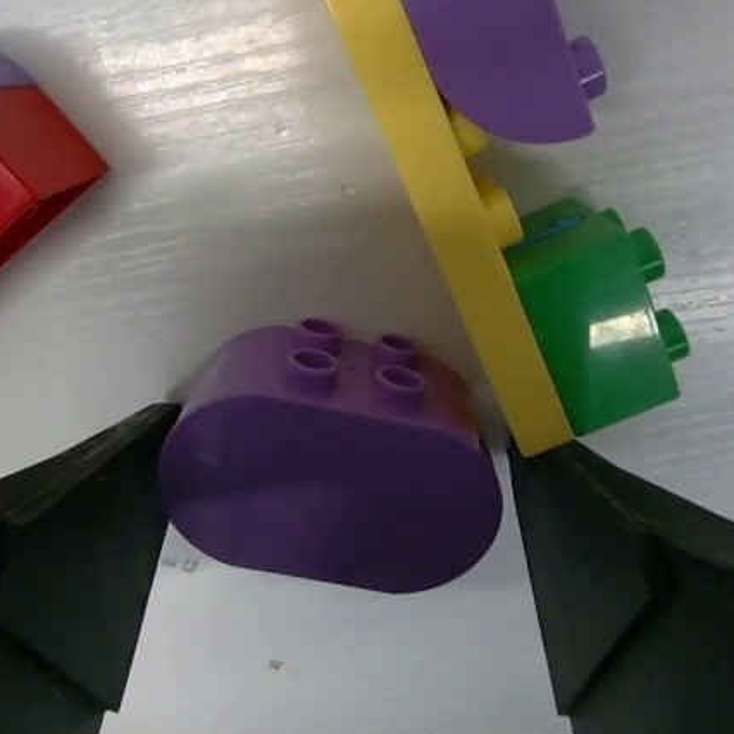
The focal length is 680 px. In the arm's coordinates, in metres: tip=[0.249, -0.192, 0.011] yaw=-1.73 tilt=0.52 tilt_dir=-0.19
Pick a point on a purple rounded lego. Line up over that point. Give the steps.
Purple rounded lego: pixel (331, 481)
Where the gripper would land: (341, 424)
Offset right in the image ≈ -0.001 m
Offset up in the image ≈ 0.005 m, after correcting for the viewing angle (in raw pixels, the point is below the landing spot)
Image right, in the arm's axes = (cos(yaw), sin(yaw)) = (cos(-1.73), sin(-1.73)) = (-0.159, -0.987)
Image up, in the arm's axes = (-sin(yaw), cos(yaw)) = (0.987, -0.159)
Move = offset right × image right + offset up × image up = -0.001 × (-0.159, -0.987) + 0.005 × (0.987, -0.159) = (0.005, 0.000) m
New position = tip + move = (0.249, -0.192) + (0.005, 0.000) = (0.254, -0.192) m
Distance to move = √(0.005² + 0.000²) = 0.005 m
Lined up before the move (within 0.02 m)? 0.005 < 0.02, so yes
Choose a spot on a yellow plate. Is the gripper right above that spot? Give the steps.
Yellow plate: pixel (421, 154)
Where the gripper would land: (341, 424)
Offset right in the image ≈ 0.013 m
Offset up in the image ≈ 0.061 m
Image right, in the arm's axes = (cos(yaw), sin(yaw)) = (cos(-1.73), sin(-1.73)) = (-0.159, -0.987)
Image up, in the arm's axes = (-sin(yaw), cos(yaw)) = (0.987, -0.159)
Move = offset right × image right + offset up × image up = 0.013 × (-0.159, -0.987) + 0.061 × (0.987, -0.159) = (0.058, -0.023) m
New position = tip + move = (0.249, -0.192) + (0.058, -0.023) = (0.307, -0.215) m
Distance to move = √(0.058² + (-0.023)²) = 0.062 m
Lined up (within 0.02 m)? 0.062 ≥ 0.02, so no
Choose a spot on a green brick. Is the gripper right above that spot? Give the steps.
Green brick: pixel (593, 317)
Where the gripper would land: (341, 424)
Offset right in the image ≈ 0.042 m
Offset up in the image ≈ 0.035 m
Image right, in the arm's axes = (cos(yaw), sin(yaw)) = (cos(-1.73), sin(-1.73)) = (-0.159, -0.987)
Image up, in the arm's axes = (-sin(yaw), cos(yaw)) = (0.987, -0.159)
Move = offset right × image right + offset up × image up = 0.042 × (-0.159, -0.987) + 0.035 × (0.987, -0.159) = (0.028, -0.047) m
New position = tip + move = (0.249, -0.192) + (0.028, -0.047) = (0.277, -0.239) m
Distance to move = √(0.028² + (-0.047)²) = 0.055 m
Lined up (within 0.02 m)? 0.055 ≥ 0.02, so no
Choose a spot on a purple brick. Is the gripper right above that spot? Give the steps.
Purple brick: pixel (481, 16)
Where the gripper would land: (341, 424)
Offset right in the image ≈ 0.021 m
Offset up in the image ≈ 0.079 m
Image right, in the arm's axes = (cos(yaw), sin(yaw)) = (cos(-1.73), sin(-1.73)) = (-0.159, -0.987)
Image up, in the arm's axes = (-sin(yaw), cos(yaw)) = (0.987, -0.159)
Move = offset right × image right + offset up × image up = 0.021 × (-0.159, -0.987) + 0.079 × (0.987, -0.159) = (0.075, -0.033) m
New position = tip + move = (0.249, -0.192) + (0.075, -0.033) = (0.324, -0.225) m
Distance to move = √(0.075² + (-0.033)²) = 0.082 m
Lined up (within 0.02 m)? 0.082 ≥ 0.02, so no
